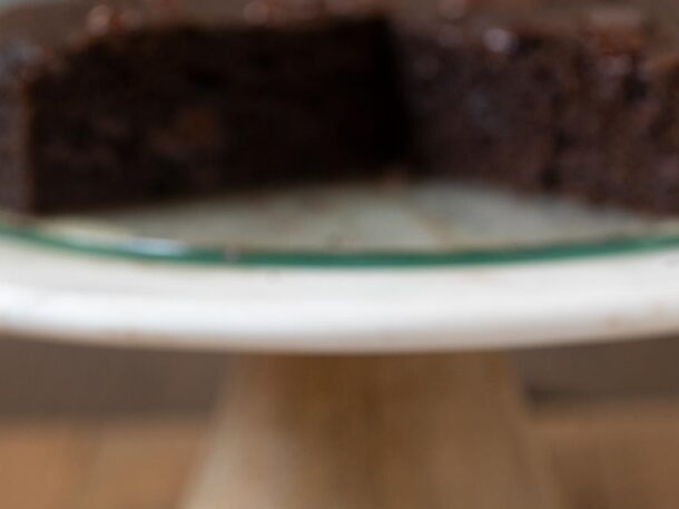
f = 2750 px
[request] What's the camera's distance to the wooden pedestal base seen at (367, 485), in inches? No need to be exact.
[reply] 27 in from the camera.
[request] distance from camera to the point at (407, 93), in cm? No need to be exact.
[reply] 73 cm.
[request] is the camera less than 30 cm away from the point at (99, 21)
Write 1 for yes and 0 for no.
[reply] 0
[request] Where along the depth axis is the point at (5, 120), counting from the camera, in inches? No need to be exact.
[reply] Roughly 27 in.
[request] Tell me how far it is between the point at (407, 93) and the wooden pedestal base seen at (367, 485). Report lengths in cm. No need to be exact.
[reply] They're about 11 cm apart.
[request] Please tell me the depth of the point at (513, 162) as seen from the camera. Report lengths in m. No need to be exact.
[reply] About 0.70 m from the camera.
